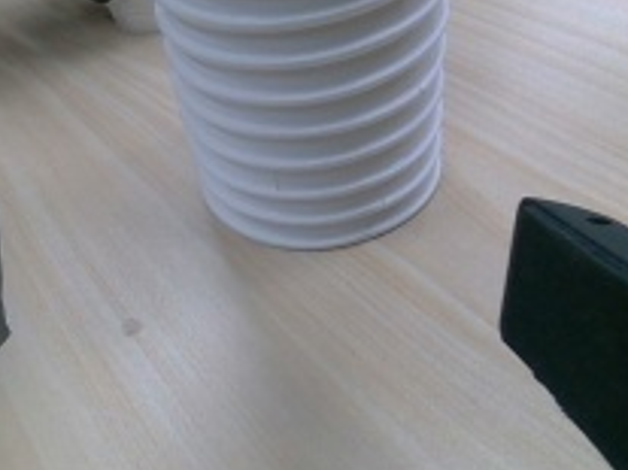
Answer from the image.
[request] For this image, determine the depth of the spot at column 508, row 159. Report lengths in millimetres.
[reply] 243 millimetres
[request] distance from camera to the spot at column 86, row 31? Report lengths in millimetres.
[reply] 340 millimetres
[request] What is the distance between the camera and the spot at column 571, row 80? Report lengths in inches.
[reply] 10.6 inches
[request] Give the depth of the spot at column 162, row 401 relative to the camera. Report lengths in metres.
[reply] 0.185 metres
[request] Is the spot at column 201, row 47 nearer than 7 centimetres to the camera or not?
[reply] no
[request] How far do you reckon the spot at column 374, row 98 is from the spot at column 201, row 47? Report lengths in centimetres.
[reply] 4.9 centimetres
